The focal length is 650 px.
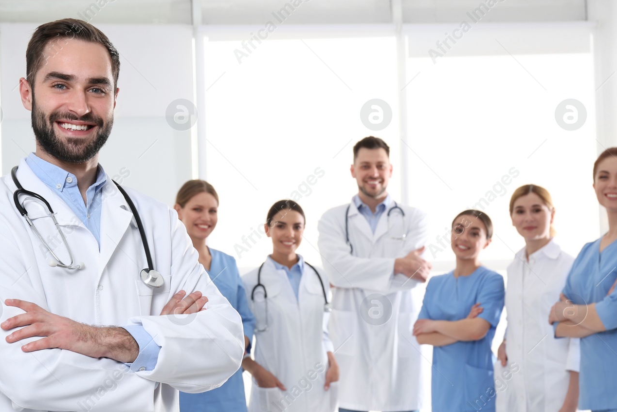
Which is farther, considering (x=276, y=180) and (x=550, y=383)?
(x=276, y=180)

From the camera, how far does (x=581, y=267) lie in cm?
256

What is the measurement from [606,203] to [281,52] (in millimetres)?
2354

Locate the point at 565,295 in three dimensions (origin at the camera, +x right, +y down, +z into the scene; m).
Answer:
(1.01, 0.35, 2.60)

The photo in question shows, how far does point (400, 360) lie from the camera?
2.97 metres

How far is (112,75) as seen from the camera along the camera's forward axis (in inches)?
54.6

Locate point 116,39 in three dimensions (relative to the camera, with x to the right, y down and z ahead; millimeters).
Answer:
(-1191, -1034, 3988)

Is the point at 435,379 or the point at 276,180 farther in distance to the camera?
the point at 276,180

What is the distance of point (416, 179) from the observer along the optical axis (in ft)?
14.0

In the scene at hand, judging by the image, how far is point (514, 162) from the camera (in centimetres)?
436

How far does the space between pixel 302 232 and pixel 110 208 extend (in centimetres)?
181

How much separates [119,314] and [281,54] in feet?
10.4

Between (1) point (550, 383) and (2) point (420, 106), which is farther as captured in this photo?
(2) point (420, 106)

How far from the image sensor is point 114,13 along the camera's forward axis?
404 cm

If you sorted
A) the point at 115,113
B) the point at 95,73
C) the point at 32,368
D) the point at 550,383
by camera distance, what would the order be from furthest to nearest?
1. the point at 115,113
2. the point at 550,383
3. the point at 95,73
4. the point at 32,368

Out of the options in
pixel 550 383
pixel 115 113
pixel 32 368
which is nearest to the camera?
pixel 32 368

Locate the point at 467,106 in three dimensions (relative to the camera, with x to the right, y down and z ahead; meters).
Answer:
(1.04, -0.65, 4.33)

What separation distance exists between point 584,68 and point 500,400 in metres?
2.68

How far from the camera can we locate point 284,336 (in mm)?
2914

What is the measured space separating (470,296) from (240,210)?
1744 mm

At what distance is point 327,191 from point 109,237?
9.56 feet

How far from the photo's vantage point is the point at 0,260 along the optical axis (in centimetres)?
117

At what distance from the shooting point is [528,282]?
2.77 metres
